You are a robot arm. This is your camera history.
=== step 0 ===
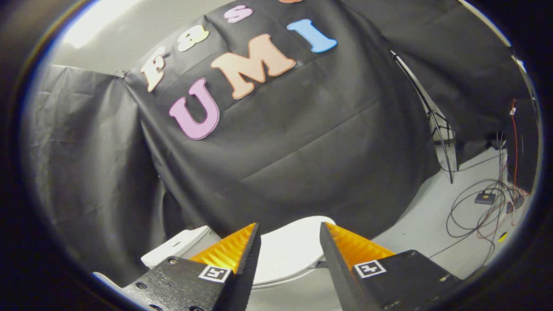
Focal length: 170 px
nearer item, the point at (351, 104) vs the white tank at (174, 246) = the white tank at (174, 246)
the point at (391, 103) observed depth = 636 mm
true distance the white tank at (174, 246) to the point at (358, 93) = 959 mm
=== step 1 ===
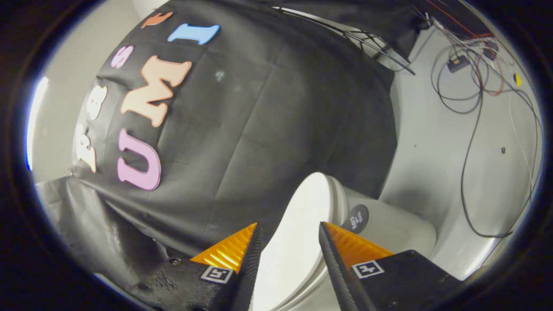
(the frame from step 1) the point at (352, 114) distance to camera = 592 mm
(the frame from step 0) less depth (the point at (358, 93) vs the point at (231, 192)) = the point at (358, 93)
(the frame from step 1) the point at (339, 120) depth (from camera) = 589 mm
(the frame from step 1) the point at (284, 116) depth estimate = 579 mm
